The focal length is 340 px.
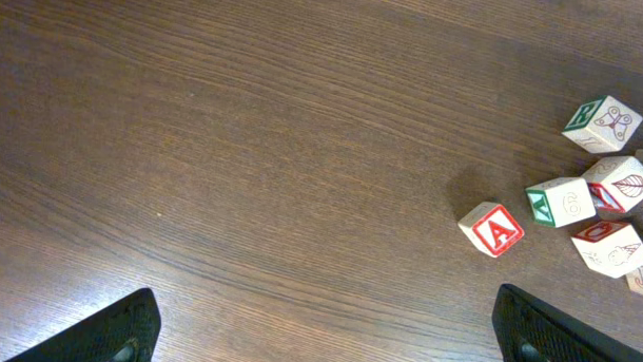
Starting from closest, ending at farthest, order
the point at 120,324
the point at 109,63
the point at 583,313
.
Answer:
the point at 120,324 → the point at 583,313 → the point at 109,63

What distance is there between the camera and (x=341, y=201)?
0.290 m

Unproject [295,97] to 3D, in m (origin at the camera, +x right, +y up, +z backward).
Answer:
(-0.022, 0.071, -0.293)

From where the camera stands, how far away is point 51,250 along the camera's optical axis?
0.308m

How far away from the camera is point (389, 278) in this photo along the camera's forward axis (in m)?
0.287

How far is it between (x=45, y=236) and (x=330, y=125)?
0.897ft

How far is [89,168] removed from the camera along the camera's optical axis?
30.6 cm

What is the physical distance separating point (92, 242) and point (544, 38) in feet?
1.398

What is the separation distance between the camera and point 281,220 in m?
0.293

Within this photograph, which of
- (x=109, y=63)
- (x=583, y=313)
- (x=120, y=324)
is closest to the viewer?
(x=120, y=324)

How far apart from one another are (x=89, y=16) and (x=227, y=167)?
18.4 cm

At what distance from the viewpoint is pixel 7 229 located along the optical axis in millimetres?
311

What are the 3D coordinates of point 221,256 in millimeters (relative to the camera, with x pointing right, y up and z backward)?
(-86, -66, -297)

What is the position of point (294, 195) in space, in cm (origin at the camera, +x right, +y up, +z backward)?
(-2.3, -1.3, -29.3)

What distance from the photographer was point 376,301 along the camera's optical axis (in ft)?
0.944

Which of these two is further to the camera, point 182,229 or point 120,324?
point 182,229

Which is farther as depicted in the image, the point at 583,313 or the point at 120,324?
the point at 583,313

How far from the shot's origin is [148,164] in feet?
0.990

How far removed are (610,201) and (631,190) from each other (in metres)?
0.015

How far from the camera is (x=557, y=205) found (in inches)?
9.77

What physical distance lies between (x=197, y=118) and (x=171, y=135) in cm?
2.8

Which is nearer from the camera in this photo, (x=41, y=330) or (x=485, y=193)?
(x=485, y=193)

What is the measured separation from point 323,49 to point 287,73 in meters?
0.037
